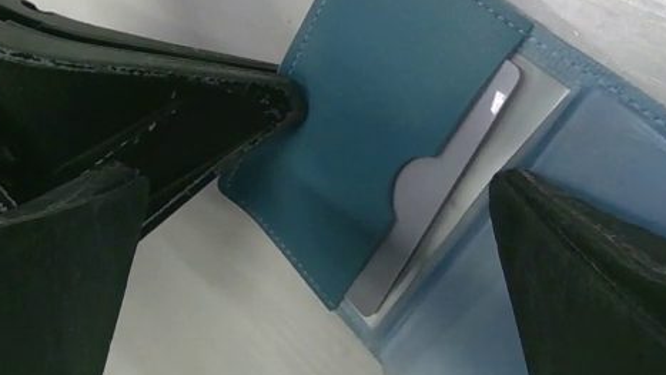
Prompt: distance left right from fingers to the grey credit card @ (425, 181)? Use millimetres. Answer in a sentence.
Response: For the fingers to line up with the grey credit card @ (425, 181), the hand should shift 30 mm to the right.

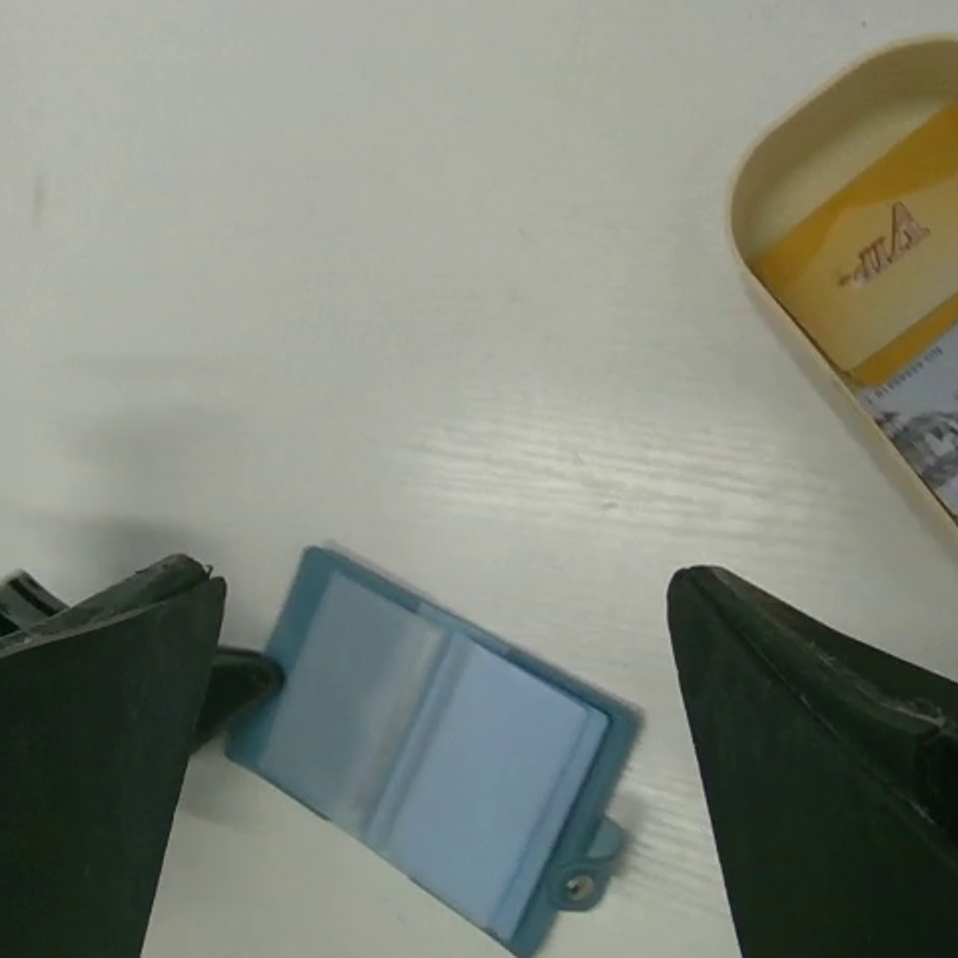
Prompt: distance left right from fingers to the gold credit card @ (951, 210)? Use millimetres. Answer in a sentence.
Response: For the fingers to line up with the gold credit card @ (951, 210), the hand should shift 169 mm to the right.

